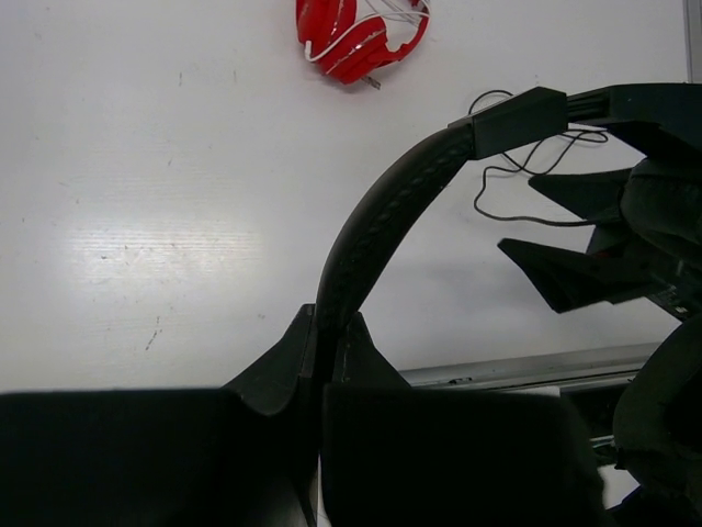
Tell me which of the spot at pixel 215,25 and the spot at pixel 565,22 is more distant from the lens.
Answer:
The spot at pixel 565,22.
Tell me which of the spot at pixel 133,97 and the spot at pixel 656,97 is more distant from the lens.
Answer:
The spot at pixel 133,97.
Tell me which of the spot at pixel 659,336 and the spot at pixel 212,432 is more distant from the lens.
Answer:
The spot at pixel 659,336.
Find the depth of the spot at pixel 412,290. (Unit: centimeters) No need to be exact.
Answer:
58 centimetres.
